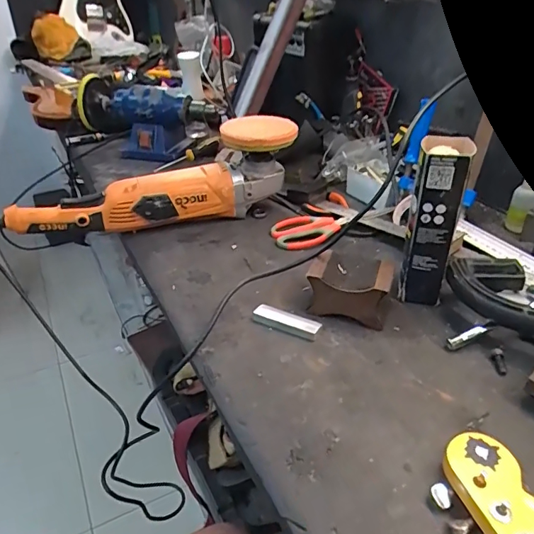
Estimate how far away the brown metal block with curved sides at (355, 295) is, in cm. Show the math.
Opposite edges: (306, 274), (389, 292)
Actual size: about 10.2 cm
Size in pixels = sqrt((389 - 306)^2 + (292 - 274)^2) = 85 px
Focal length: about 450 px
Depth = focal length * actual size / size in pixels = 450 * 10.2 / 85 = 54.0 cm
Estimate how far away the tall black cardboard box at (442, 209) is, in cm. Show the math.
Opposite edges: (450, 136), (422, 304)
Actual size: about 20.5 cm
Size in pixels = sqrt((450 - 422)^2 + (304 - 136)^2) = 170 px
Depth = focal length * actual size / size in pixels = 450 * 20.5 / 170 = 54.3 cm
